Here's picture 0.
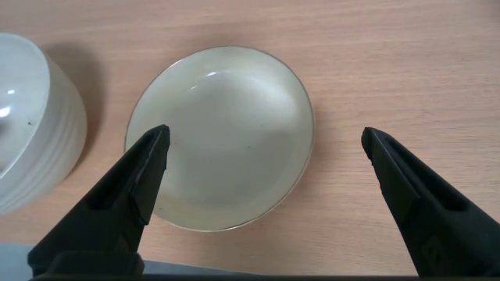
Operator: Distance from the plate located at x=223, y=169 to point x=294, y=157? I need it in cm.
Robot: 5.4 cm
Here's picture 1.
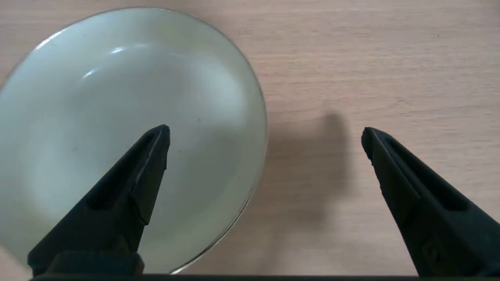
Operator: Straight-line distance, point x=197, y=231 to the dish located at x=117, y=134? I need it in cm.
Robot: 7.3 cm
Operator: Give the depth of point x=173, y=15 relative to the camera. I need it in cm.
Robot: 15.4 cm
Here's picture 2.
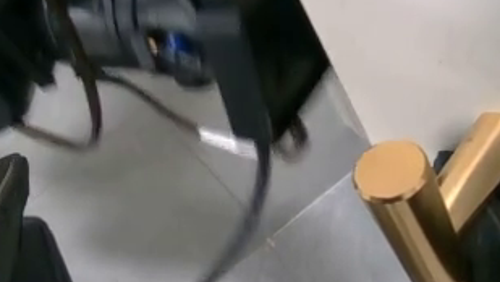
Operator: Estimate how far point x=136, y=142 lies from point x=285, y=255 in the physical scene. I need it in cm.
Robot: 32.5 cm
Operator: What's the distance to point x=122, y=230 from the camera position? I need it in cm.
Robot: 77.7 cm
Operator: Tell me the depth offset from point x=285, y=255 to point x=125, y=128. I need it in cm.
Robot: -18.2 cm
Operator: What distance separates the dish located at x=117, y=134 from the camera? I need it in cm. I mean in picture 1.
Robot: 14.7 cm
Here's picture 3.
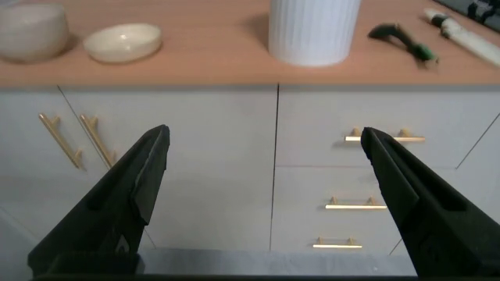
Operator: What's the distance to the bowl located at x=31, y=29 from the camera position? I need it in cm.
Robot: 37.1 cm
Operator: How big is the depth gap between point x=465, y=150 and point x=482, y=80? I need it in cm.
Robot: 9.6 cm
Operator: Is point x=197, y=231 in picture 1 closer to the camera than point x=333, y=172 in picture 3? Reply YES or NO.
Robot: YES
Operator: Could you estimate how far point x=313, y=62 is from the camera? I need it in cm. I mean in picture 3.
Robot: 34.5 cm
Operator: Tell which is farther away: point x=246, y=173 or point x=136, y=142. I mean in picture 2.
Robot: point x=246, y=173
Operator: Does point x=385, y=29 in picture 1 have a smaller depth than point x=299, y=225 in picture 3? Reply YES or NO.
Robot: YES
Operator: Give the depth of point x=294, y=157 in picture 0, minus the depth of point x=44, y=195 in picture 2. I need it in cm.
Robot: -50.8 cm
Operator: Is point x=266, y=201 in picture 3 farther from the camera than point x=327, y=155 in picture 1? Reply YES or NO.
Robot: YES
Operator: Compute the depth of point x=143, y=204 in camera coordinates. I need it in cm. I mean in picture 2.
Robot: 76.6 cm
